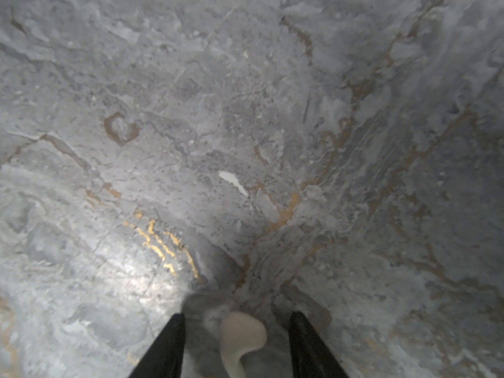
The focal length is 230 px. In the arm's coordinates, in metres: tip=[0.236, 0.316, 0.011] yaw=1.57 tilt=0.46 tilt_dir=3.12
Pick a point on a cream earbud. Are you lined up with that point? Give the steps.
Cream earbud: at (239, 340)
Spot straight below the gripper: (239, 325)
Error right in the picture ≈ -0.001 m
Error up in the picture ≈ -0.006 m
Picture right, in the arm's axes = (cos(yaw), sin(yaw)) = (cos(1.57), sin(1.57)) = (0.001, 1.000)
Picture up, in the arm's axes = (-sin(yaw), cos(yaw)) = (-1.000, 0.001)
Move = error right × picture right + error up × picture up = -0.001 × (0.001, 1.000) + (-0.006) × (-1.000, 0.001) = (0.006, -0.001) m
Target = tip + move = (0.236, 0.316) + (0.006, -0.001) = (0.242, 0.315) m
Distance to move = √(0.006² + (-0.001)²) = 0.006 m
Lined up (within 0.02 m)? 0.006 < 0.02, so yes
